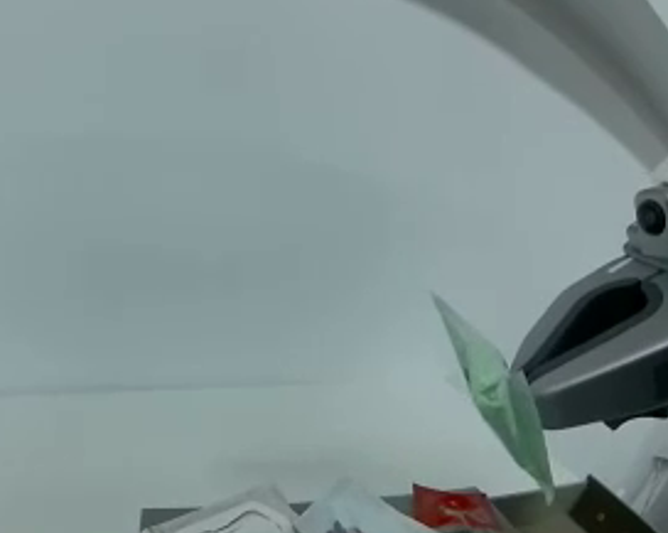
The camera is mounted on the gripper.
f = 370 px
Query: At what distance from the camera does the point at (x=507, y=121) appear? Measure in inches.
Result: It's about 24.8 inches away.
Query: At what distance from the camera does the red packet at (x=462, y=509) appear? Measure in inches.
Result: 8.2 inches from the camera.
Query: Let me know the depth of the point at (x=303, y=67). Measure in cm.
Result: Roughly 46.5 centimeters from the viewpoint.
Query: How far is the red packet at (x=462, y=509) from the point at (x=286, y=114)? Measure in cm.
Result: The distance is about 44.4 centimeters.
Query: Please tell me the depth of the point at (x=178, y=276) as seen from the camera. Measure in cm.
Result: Around 42.5 centimeters.
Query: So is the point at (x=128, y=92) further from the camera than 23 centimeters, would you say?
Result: Yes.
